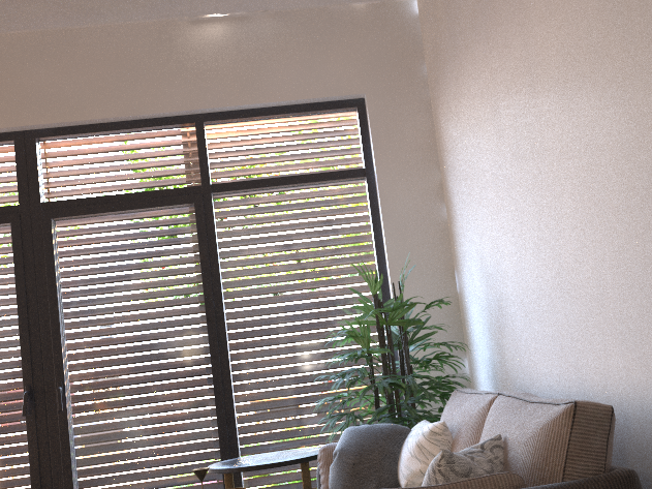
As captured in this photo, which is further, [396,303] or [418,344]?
[418,344]

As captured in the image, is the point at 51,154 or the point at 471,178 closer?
the point at 471,178

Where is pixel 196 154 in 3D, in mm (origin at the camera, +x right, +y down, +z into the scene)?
(-875, -613, 6308)

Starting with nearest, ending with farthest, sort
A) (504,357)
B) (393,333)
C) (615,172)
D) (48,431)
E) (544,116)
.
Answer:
(615,172) → (544,116) → (504,357) → (393,333) → (48,431)

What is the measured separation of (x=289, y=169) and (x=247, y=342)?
1.21 m

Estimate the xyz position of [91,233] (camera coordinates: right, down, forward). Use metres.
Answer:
(-1.55, -0.08, 6.21)

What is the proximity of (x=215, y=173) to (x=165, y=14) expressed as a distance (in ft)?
3.58

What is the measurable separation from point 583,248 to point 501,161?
1165 mm

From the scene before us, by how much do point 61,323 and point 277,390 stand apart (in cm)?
147

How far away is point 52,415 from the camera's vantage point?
235 inches

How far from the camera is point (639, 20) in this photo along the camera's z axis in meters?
2.69

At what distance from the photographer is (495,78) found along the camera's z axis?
4.45m

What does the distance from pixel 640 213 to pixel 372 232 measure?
3.47 metres

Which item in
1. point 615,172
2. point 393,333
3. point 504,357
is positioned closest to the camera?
point 615,172

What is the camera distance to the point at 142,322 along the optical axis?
6.14m

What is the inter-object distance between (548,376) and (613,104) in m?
1.58

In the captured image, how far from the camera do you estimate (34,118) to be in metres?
6.12

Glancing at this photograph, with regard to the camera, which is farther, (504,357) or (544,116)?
(504,357)

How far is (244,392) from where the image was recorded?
6103mm

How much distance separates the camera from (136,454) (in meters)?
6.03

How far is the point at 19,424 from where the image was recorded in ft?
19.8

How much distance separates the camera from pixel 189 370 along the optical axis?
6110 millimetres

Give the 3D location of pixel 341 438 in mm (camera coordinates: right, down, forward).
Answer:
(78, 958, 4528)
